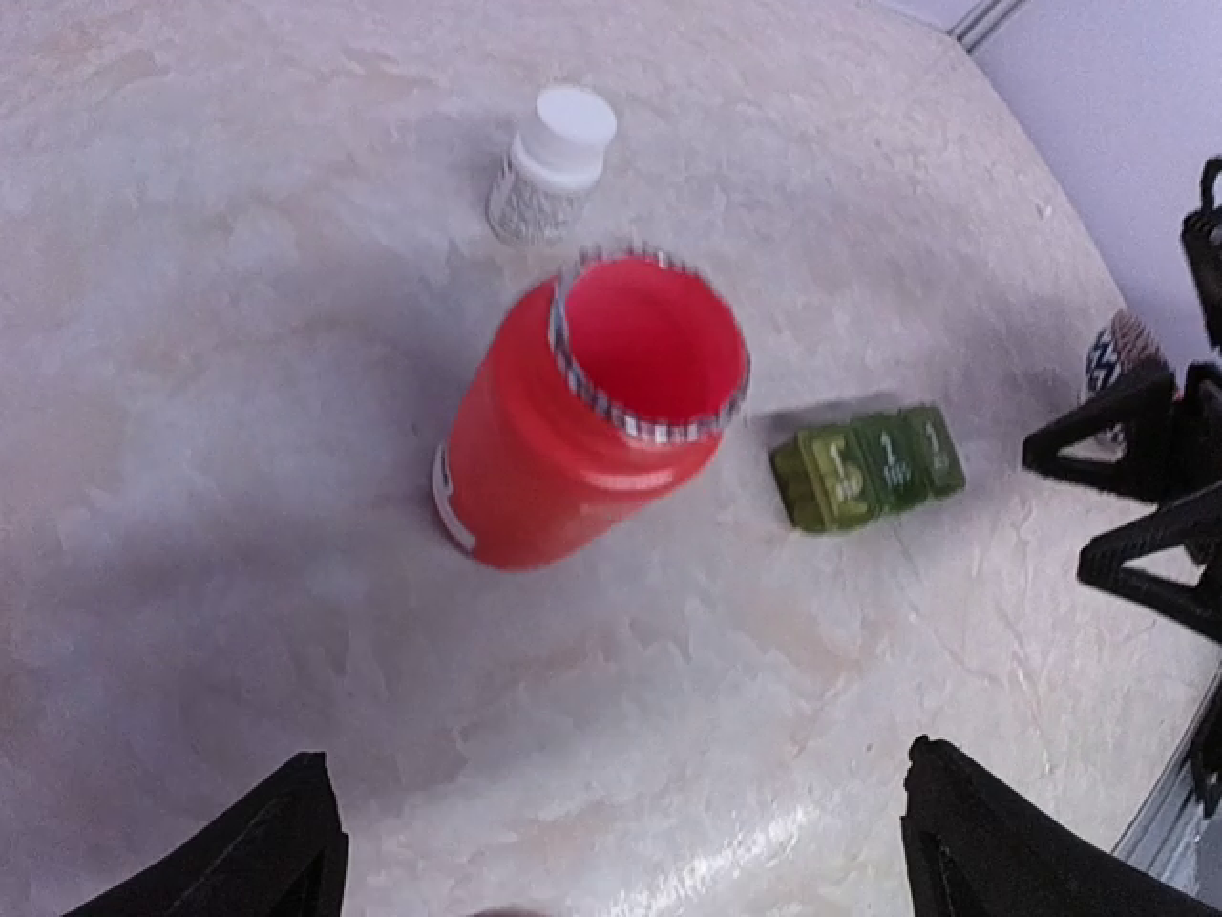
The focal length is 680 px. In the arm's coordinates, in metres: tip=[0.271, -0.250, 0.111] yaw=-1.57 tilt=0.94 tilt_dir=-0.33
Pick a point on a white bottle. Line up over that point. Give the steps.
White bottle: at (548, 176)
Where the gripper would land: (479, 767)
Error right in the image ≈ 0.001 m
Error up in the image ≈ 0.182 m
Image right, in the arm's axes = (cos(yaw), sin(yaw)) = (cos(-1.57), sin(-1.57)) = (0.001, -1.000)
Image up, in the arm's axes = (-sin(yaw), cos(yaw)) = (1.000, 0.001)
Move = error right × image right + error up × image up = 0.001 × (0.001, -1.000) + 0.182 × (1.000, 0.001) = (0.182, -0.001) m
New position = tip + move = (0.271, -0.250) + (0.182, -0.001) = (0.453, -0.251) m
Distance to move = √(0.182² + (-0.001)²) = 0.182 m
Lined up before moving (within 0.02 m)? 0.182 ≥ 0.02, so no
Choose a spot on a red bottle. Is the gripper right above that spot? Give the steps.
Red bottle: at (646, 390)
Where the gripper would land: (479, 767)
Error right in the image ≈ 0.012 m
Error up in the image ≈ 0.077 m
Image right, in the arm's axes = (cos(yaw), sin(yaw)) = (cos(-1.57), sin(-1.57)) = (0.001, -1.000)
Image up, in the arm's axes = (-sin(yaw), cos(yaw)) = (1.000, 0.001)
Move = error right × image right + error up × image up = 0.012 × (0.001, -1.000) + 0.077 × (1.000, 0.001) = (0.077, -0.012) m
New position = tip + move = (0.271, -0.250) + (0.077, -0.012) = (0.348, -0.262) m
Distance to move = √(0.077² + (-0.012)²) = 0.078 m
Lined up (within 0.02 m)? 0.078 ≥ 0.02, so no
